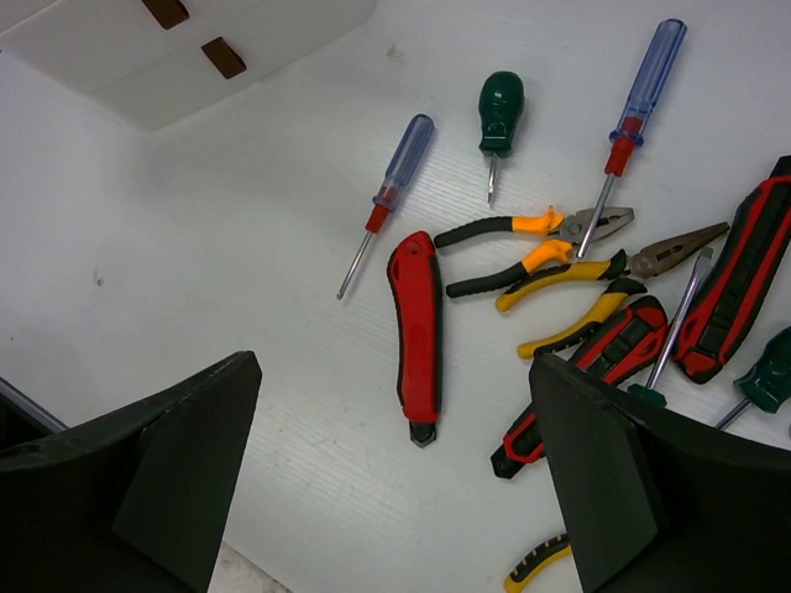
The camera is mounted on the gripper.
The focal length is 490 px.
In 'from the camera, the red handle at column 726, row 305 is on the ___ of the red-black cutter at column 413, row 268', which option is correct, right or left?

right

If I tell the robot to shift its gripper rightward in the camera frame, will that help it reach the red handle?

yes

